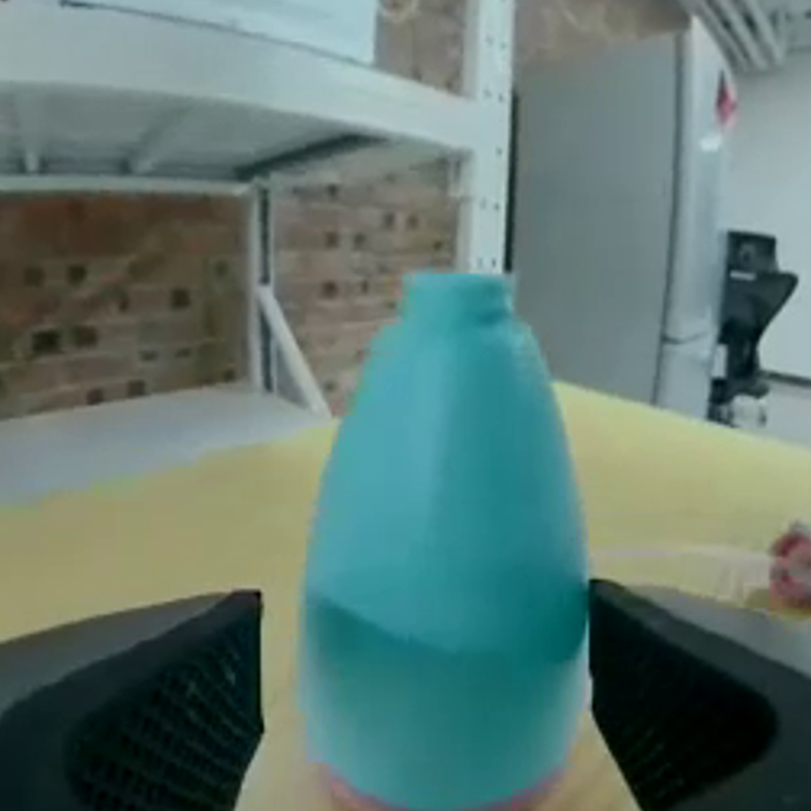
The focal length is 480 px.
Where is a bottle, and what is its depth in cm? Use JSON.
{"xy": [448, 555], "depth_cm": 8.7}
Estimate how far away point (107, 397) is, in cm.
85.4
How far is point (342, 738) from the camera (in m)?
0.094
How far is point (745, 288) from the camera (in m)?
1.694
